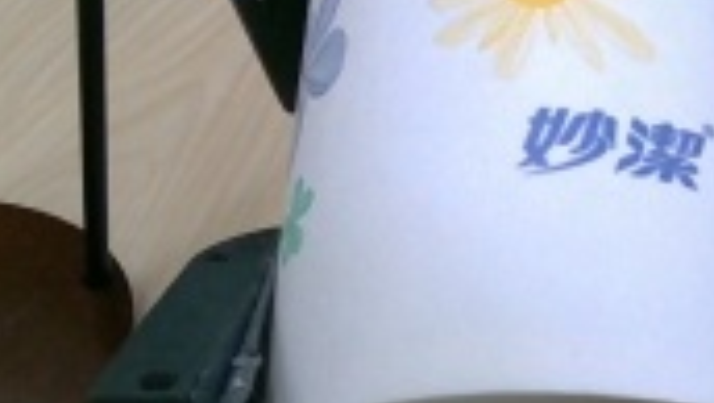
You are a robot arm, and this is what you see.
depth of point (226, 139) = 0.361 m.
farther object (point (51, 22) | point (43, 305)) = Point (51, 22).
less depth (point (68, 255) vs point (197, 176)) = Point (68, 255).
